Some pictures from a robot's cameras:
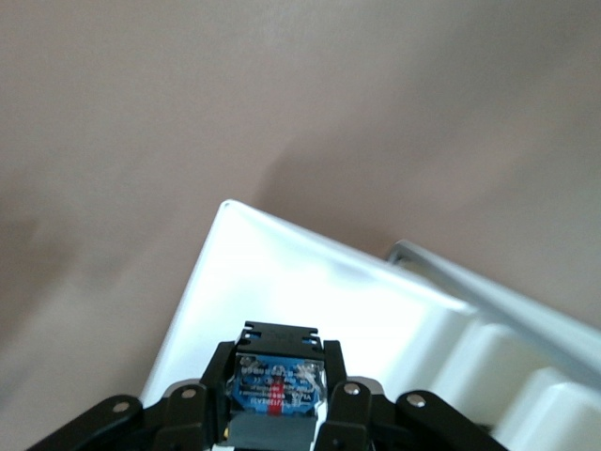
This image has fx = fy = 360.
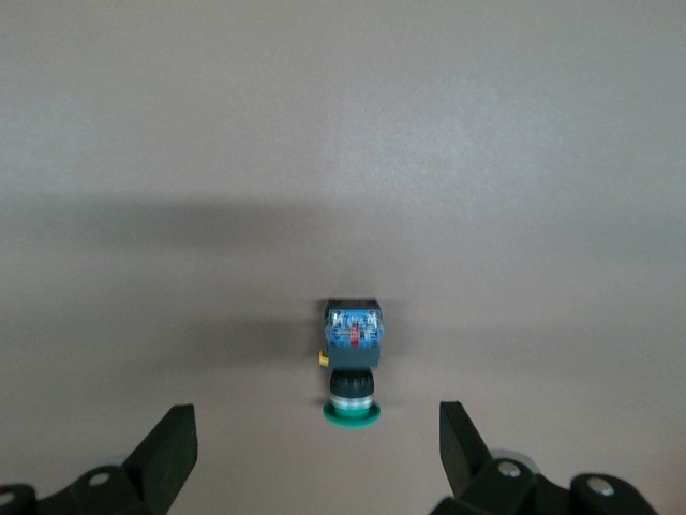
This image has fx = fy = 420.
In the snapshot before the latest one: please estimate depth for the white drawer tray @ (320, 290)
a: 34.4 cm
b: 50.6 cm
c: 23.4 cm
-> a
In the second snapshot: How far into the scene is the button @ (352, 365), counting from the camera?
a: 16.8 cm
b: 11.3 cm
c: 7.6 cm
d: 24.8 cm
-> d
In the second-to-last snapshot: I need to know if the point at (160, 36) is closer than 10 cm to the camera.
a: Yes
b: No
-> b
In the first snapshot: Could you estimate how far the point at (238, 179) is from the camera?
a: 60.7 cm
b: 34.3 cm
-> b
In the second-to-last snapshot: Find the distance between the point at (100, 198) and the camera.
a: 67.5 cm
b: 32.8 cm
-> b
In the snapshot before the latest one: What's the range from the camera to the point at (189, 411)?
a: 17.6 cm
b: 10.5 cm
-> b
